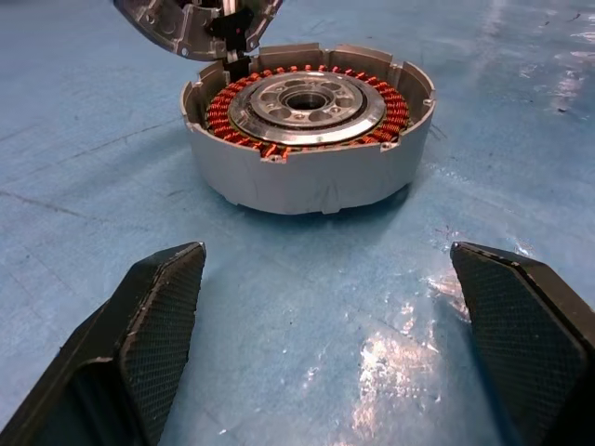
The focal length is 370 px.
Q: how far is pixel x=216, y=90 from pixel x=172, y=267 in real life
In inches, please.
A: 3.8 inches
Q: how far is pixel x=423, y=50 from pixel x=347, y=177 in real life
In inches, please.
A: 7.1 inches
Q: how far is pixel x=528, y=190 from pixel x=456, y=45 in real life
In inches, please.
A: 6.2 inches
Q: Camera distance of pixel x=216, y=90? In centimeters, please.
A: 15.2 centimeters
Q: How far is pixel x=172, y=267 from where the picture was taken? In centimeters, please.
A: 8.3 centimeters
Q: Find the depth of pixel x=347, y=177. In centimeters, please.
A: 11.1 centimeters
